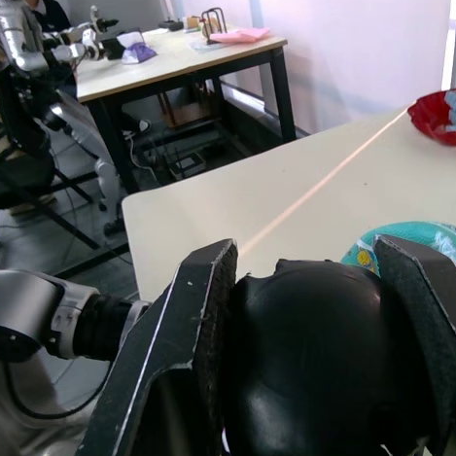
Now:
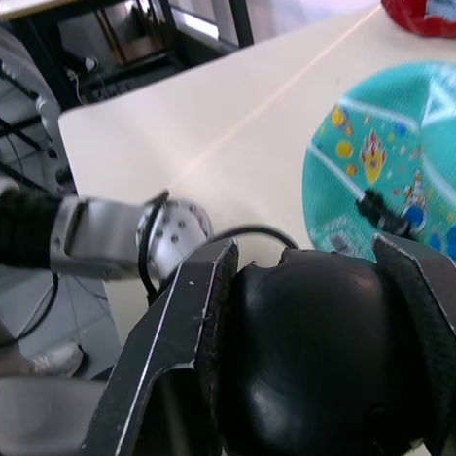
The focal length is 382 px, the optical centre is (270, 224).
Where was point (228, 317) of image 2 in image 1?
on the gripper
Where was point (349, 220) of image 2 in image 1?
hidden
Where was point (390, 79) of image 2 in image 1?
[400, 228]
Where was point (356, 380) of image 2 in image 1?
on the gripper
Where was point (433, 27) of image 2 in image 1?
[453, 139]
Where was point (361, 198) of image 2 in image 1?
hidden
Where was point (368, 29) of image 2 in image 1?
[395, 132]
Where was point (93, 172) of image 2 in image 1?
[150, 254]
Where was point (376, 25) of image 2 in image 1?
[403, 129]
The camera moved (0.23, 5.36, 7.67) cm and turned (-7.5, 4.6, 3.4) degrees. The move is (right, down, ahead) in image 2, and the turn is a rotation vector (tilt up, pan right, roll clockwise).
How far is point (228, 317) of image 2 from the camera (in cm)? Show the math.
Match in image 1: it moves with the camera, so can't triangulate
Estimated depth ≈ 7.7 cm
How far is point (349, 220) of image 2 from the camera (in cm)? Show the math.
Match in image 1: hidden, so can't triangulate
Estimated depth ≈ 27.9 cm
